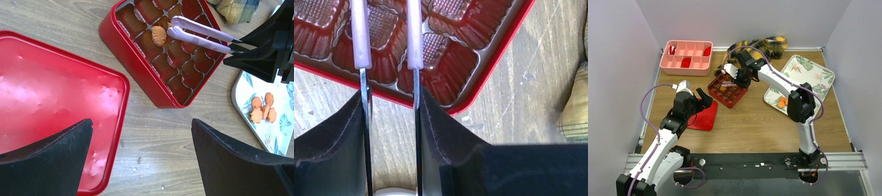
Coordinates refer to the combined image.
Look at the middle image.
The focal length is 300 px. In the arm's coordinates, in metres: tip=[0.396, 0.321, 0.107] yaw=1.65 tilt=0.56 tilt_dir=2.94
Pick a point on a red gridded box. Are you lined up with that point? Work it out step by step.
Red gridded box: pixel (469, 10)
Where the gripper would land: (379, 45)
Error right in the image ≈ 0.066 m
Error up in the image ≈ 0.025 m
Image right, in the arm's axes = (cos(yaw), sin(yaw)) = (cos(1.65), sin(1.65)) = (-0.079, 0.997)
Image up, in the arm's axes = (-sin(yaw), cos(yaw)) = (-0.997, -0.079)
Move = error right · image right + error up · image up = 0.066 · (-0.079, 0.997) + 0.025 · (-0.997, -0.079) = (-0.030, 0.064) m
New position = tip + move = (0.396, 0.321) + (-0.030, 0.064) = (0.366, 0.385) m
Length of the move = √((-0.030)² + 0.064²) = 0.071 m
Lined up (within 0.02 m)? 0.071 ≥ 0.02, so no
